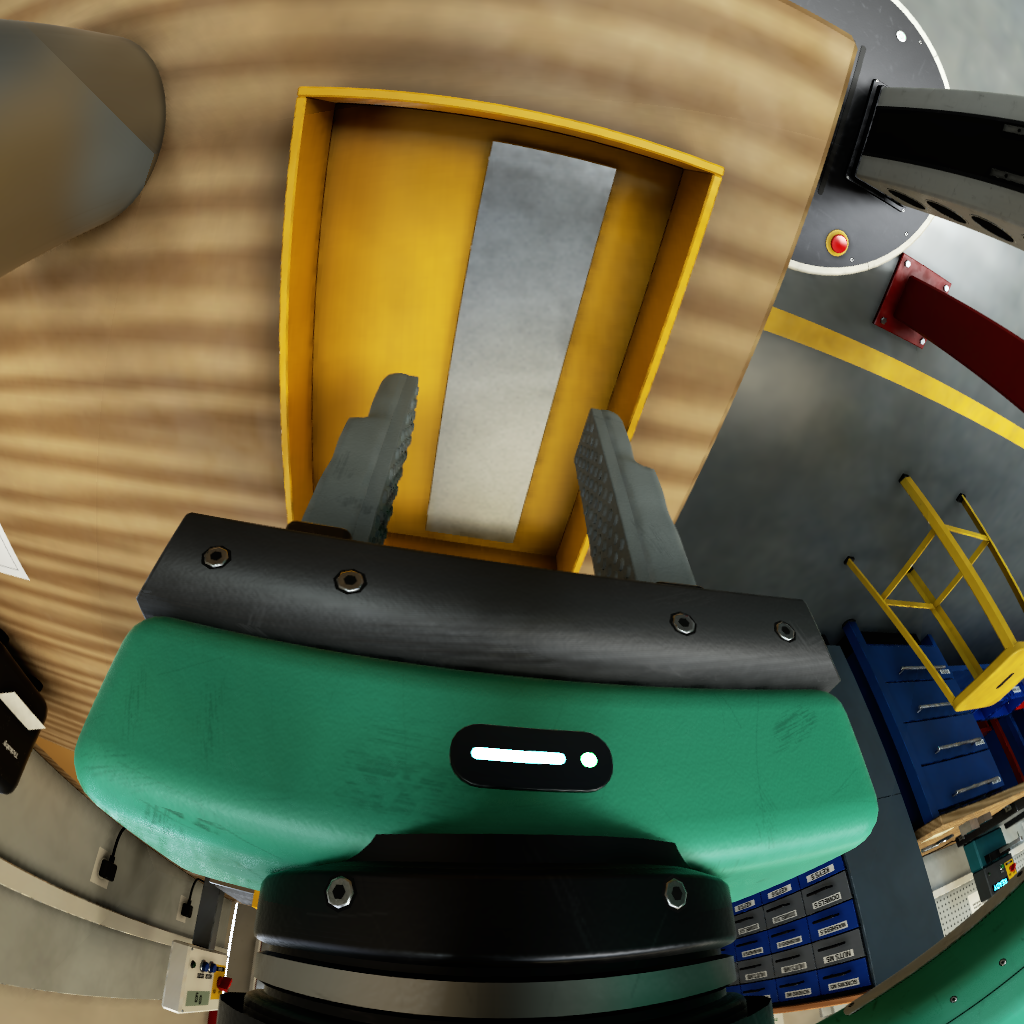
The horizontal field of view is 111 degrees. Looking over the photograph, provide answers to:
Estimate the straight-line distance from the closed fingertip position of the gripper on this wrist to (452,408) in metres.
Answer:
0.038

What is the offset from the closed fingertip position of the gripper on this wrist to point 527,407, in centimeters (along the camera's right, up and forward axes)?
(0.9, 1.0, 3.2)

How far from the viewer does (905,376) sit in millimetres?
1112

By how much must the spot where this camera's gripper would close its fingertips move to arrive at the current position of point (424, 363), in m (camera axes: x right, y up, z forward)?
(-0.028, 0.025, 0.023)

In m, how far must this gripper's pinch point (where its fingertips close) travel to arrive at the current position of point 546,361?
0.036

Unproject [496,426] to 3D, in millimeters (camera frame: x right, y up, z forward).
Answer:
(-6, 32, 199)

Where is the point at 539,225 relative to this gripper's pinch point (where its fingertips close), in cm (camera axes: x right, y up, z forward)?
(1.3, 6.2, -1.0)

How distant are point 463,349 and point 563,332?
35 mm

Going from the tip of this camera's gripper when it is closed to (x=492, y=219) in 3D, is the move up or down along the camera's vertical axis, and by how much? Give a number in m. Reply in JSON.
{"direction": "up", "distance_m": 0.064}

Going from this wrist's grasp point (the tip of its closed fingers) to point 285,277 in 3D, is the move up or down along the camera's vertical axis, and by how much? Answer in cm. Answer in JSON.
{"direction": "up", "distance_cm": 4.1}

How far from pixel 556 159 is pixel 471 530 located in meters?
0.153

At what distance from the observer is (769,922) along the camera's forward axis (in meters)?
1.223

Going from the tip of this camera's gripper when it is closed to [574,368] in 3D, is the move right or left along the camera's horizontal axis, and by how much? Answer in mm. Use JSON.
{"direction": "right", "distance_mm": 27}

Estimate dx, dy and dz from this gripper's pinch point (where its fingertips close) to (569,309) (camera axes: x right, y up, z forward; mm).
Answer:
(23, 40, 8)

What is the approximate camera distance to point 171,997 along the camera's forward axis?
0.509 meters

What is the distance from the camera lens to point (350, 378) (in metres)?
0.188

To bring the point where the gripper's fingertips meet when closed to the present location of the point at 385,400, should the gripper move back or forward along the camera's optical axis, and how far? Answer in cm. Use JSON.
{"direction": "back", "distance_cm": 2.6}

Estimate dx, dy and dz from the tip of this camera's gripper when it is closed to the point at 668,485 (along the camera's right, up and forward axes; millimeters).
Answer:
(72, -17, 63)

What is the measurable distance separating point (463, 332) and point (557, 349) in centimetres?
3.3

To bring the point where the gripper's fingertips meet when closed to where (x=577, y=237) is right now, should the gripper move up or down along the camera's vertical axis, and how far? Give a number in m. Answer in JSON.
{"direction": "up", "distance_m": 0.060}
